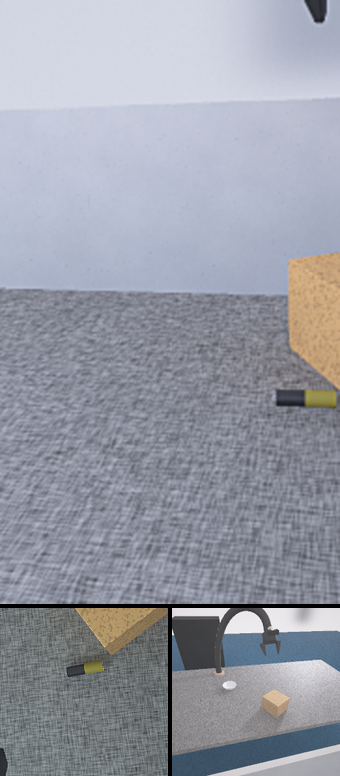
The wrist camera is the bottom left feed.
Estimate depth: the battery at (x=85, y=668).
Roughly 0.413 m.
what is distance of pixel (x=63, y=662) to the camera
Roughly 0.432 m.
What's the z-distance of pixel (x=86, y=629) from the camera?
Roughly 0.426 m.
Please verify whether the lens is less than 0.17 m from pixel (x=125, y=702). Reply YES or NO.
NO.
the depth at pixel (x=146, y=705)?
Roughly 0.414 m.
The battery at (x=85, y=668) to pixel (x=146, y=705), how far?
Roughly 0.095 m.
